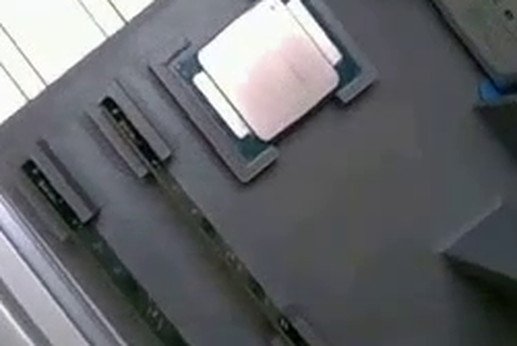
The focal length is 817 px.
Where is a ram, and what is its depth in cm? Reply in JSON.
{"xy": [178, 270], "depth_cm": 31.3}
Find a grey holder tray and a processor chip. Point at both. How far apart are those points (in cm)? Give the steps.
Grey holder tray: pixel (398, 234), depth ≈ 31.1 cm
Processor chip: pixel (269, 69), depth ≈ 29.7 cm
Gap across the image ≈ 8.0 cm
Depth gap = 31.1 − 29.7 = 1.4 cm
Distance = √(gap across the image² + depth gap²) = √(8.0² + 1.4²) = 8.1 cm
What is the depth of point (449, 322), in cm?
31.2
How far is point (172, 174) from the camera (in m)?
0.311
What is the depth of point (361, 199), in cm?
31.1
